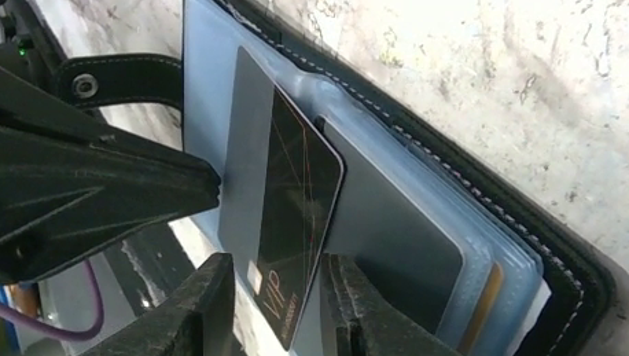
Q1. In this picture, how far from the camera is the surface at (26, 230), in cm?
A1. About 20.1 centimetres.

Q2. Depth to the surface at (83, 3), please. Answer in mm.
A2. About 316 millimetres.

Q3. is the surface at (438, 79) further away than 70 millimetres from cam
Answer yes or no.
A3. Yes.

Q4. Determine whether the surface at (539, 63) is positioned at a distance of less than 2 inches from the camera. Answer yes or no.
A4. No.

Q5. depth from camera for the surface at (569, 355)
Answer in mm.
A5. About 104 millimetres.

